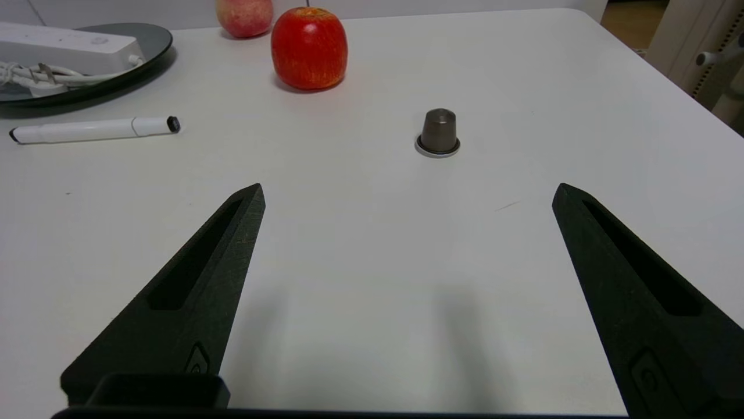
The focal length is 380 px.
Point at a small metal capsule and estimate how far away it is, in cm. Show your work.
Location: (439, 133)
Opposite edges: (433, 156), (450, 110)
Apparent size = √((450 − 433)² + (156 − 110)²) = 49 px
True size ≈ 3.6 cm
Depth = focal length × true size ÷ apparent size = 380 × 3.6 ÷ 49 = 27.9 cm
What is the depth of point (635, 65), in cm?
40.1
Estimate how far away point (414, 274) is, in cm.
21.0
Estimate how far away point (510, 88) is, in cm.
37.5
